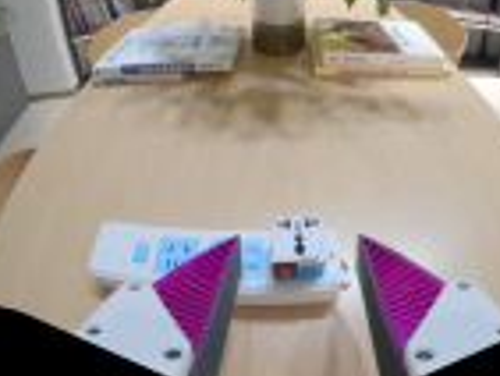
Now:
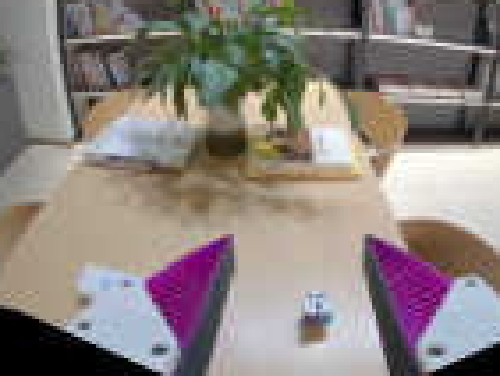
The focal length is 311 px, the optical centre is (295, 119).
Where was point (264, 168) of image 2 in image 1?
[341, 62]
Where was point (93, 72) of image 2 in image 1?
[95, 12]
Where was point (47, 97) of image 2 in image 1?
[47, 46]
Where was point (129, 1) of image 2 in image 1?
out of view
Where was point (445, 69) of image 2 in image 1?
out of view
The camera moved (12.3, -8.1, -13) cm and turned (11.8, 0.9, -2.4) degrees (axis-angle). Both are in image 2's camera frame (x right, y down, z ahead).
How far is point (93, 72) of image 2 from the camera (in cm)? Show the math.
In image 1: (95, 12)
Lens distortion: too large to triangulate
Depth by eye ≈ 194.9 cm
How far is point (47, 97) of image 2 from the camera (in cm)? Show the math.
In image 1: (47, 46)
Lens distortion: too large to triangulate
Depth by eye ≈ 180.8 cm
